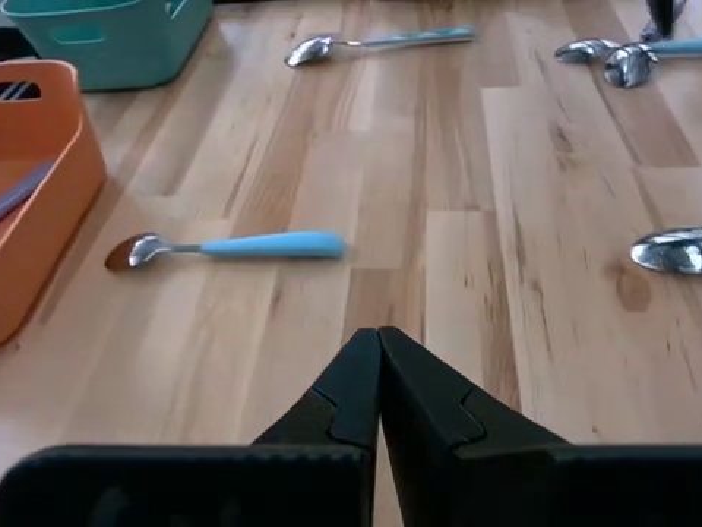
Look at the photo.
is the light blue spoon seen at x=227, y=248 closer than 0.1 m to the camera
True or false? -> false
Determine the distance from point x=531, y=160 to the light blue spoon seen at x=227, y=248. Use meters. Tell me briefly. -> Estimated: 0.213 m.
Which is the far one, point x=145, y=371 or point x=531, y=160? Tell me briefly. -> Point x=531, y=160, it's more distant.
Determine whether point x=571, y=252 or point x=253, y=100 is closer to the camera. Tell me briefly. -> Looks like point x=571, y=252.
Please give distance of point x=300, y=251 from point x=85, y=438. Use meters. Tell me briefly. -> Estimated: 0.149 m.
